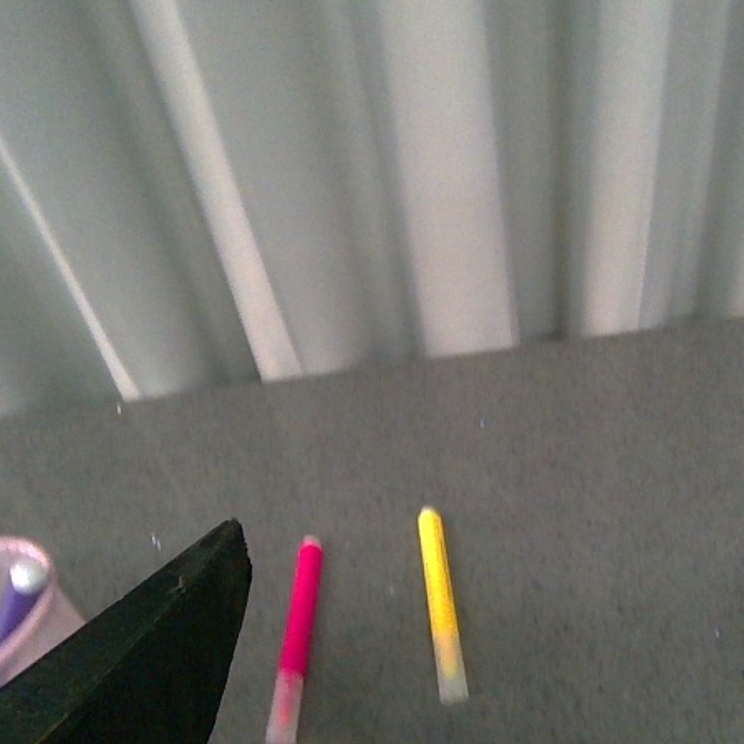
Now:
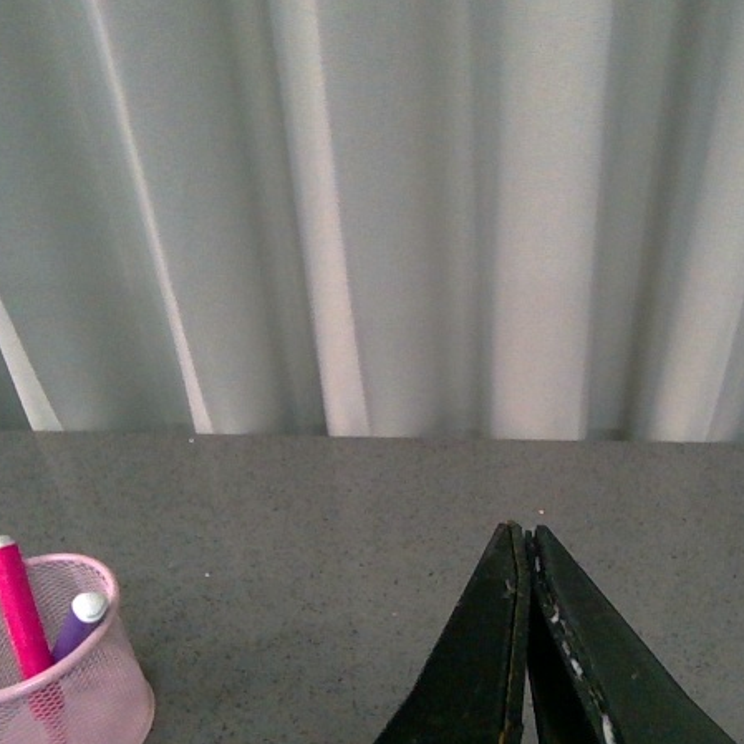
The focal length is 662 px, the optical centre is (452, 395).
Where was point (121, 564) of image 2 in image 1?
[64, 542]
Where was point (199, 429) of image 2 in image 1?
[125, 396]
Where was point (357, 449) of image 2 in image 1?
[291, 391]
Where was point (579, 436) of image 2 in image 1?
[514, 342]
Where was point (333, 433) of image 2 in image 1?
[265, 376]
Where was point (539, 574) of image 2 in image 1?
on the gripper
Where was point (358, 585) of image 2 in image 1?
[308, 523]
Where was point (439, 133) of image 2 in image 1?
[316, 42]
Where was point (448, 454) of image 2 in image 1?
[384, 381]
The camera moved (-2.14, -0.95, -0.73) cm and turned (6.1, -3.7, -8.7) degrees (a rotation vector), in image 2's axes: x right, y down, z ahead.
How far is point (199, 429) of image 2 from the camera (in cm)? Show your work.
Same point in image 1: (125, 396)
Lens distortion: small
Corrected for the turn = (125, 396) rotated by (-6.1, 3.7, 8.7) degrees = (174, 420)
Shift in x = 174 - 199 = -25 px
Pixels from centre = 174 - 452 = -278 px
Depth = (focal length · move right - pixels from centre · move ahead) / shift = (662 · (-2.14) - (-278) · (-0.73)) / (-25) = (-1416.68 - 202.94) / (-25) = -1619.62 / (-25) = 64.8 cm
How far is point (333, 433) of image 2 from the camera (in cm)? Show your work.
Same point in image 1: (265, 376)
Lens distortion: small
Corrected for the turn = (265, 376) rotated by (-6.1, 3.7, 8.7) degrees = (310, 422)
Shift in x = 310 - 333 = -23 px
Pixels from centre = 310 - 452 = -142 px
Depth = (focal length · move right - pixels from centre · move ahead) / shift = (662 · (-2.14) - (-142) · (-0.73)) / (-23) = (-1416.68 - 103.66) / (-23) = -1520.34 / (-23) = 66.1 cm
